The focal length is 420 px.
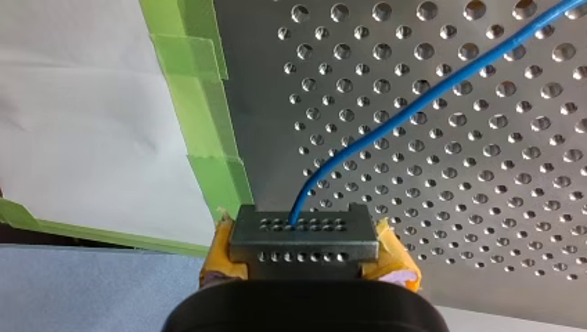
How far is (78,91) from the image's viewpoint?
0.982 feet

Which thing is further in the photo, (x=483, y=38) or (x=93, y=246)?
(x=93, y=246)

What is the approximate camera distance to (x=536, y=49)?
0.19 m

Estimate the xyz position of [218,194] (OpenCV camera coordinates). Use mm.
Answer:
(-62, 13, 336)

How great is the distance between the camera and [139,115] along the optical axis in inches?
11.68

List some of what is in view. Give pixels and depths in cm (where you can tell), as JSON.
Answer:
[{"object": "green tape", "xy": [208, 139], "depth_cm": 29.3}, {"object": "blue cable", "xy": [416, 108]}]

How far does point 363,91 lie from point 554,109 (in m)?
0.10

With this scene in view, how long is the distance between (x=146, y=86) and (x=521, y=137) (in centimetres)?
22.9

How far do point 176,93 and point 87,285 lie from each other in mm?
327

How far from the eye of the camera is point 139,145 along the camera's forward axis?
0.32 metres

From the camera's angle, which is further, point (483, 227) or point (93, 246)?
point (93, 246)

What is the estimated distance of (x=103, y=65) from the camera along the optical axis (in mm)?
274

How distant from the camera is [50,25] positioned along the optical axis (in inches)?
10.36

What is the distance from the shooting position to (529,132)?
22.2 centimetres

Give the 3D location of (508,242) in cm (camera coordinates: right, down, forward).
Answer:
(14.6, 4.5, 28.6)

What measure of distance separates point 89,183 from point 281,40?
0.835 feet

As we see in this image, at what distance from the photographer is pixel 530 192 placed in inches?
9.87

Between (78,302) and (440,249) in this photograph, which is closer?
(440,249)
